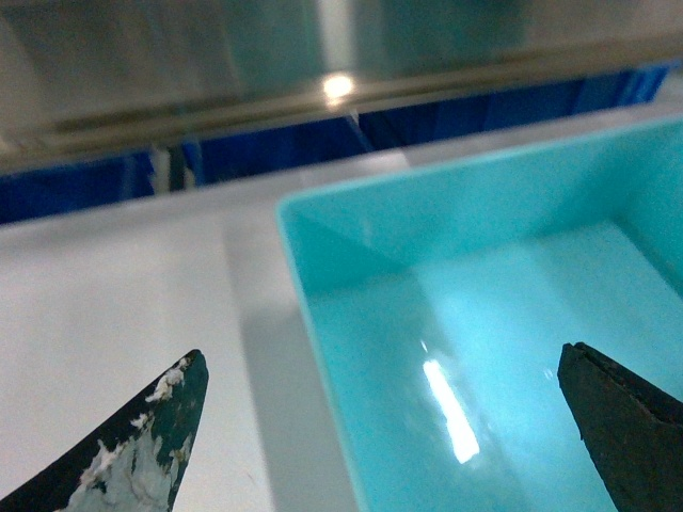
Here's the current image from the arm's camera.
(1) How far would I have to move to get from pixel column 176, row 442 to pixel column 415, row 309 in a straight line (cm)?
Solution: ~25.9 cm
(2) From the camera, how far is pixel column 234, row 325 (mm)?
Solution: ~328 mm
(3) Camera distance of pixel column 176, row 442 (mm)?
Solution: ~84 mm
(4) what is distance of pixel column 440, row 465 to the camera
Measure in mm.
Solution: ~265 mm
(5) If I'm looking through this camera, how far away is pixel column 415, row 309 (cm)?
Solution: ~32.9 cm
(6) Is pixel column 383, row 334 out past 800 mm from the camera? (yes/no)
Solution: No
